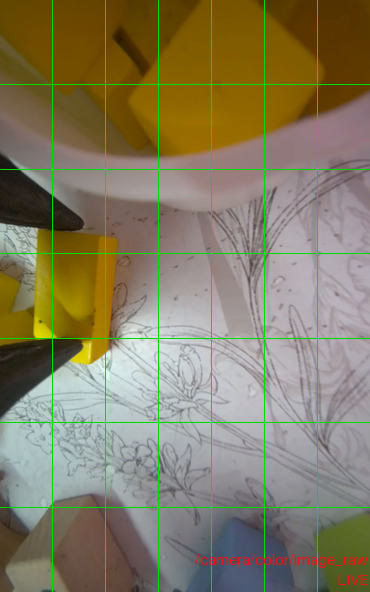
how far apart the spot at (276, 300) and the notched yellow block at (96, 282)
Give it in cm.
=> about 7.6 centimetres
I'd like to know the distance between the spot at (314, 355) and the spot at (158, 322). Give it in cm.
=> about 7.1 centimetres
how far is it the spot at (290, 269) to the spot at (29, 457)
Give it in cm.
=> about 18.2 centimetres
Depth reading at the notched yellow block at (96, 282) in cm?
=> about 9.2 centimetres
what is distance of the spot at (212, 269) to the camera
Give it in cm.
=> about 9.8 centimetres
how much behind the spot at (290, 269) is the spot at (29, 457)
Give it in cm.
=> about 3.7 centimetres
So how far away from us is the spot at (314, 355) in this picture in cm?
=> about 9.5 centimetres
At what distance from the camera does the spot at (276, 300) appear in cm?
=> about 9.5 centimetres
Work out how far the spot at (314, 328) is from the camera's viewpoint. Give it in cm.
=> about 9.4 centimetres
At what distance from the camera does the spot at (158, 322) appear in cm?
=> about 10.5 centimetres
